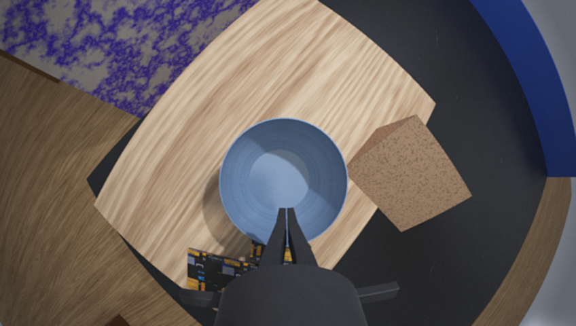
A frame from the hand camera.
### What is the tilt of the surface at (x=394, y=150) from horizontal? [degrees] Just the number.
48

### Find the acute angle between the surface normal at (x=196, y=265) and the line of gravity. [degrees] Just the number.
12

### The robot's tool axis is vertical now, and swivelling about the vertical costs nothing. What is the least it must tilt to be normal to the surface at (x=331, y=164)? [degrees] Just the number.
73

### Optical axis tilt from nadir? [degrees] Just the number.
8

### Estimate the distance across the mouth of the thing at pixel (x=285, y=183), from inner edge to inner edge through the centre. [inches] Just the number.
5

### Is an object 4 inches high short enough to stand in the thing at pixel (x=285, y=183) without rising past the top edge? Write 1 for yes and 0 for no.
0

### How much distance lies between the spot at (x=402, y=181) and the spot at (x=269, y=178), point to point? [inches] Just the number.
7

